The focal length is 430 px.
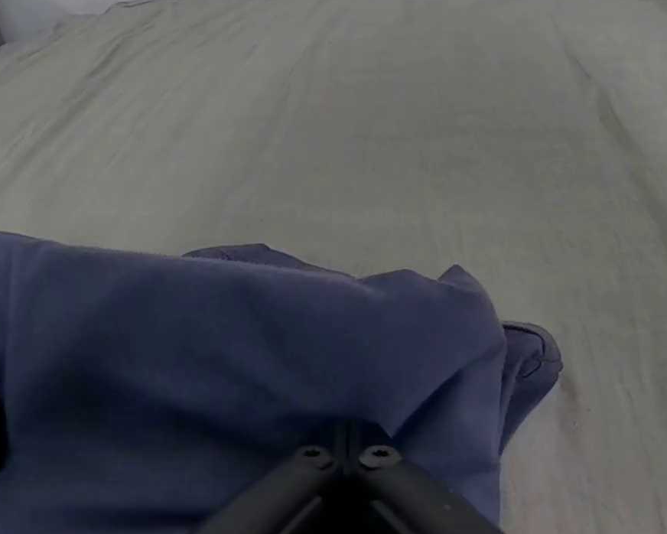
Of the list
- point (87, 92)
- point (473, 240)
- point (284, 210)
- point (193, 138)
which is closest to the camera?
point (473, 240)

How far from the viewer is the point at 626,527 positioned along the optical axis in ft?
0.309

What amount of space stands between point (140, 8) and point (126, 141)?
31.59 inches

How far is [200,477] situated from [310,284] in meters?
0.068

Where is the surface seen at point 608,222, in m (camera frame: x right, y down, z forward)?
(0.129, -0.019, 0.176)

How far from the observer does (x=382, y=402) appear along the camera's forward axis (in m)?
0.109

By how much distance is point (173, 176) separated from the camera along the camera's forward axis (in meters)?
0.251

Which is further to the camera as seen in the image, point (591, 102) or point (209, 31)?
point (209, 31)

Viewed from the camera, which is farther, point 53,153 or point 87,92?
point 87,92

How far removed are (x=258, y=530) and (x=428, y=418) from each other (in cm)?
5.9

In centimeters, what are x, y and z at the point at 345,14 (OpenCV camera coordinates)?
(1.1, -28.8, 44.2)

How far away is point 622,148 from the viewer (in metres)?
0.210

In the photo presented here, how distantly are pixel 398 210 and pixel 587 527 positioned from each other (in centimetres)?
15.4

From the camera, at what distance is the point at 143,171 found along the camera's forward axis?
0.854 ft

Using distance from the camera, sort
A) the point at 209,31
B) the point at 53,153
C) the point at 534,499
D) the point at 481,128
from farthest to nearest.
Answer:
the point at 209,31 > the point at 53,153 > the point at 481,128 > the point at 534,499

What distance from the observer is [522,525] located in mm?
106

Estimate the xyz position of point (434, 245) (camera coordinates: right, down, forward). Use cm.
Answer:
(4.4, -0.9, 18.5)

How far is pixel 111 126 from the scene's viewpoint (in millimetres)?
317

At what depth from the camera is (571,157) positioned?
0.693 feet

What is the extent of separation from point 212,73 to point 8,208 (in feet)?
0.698

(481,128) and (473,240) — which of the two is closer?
(473,240)

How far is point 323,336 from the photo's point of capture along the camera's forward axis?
0.114 meters
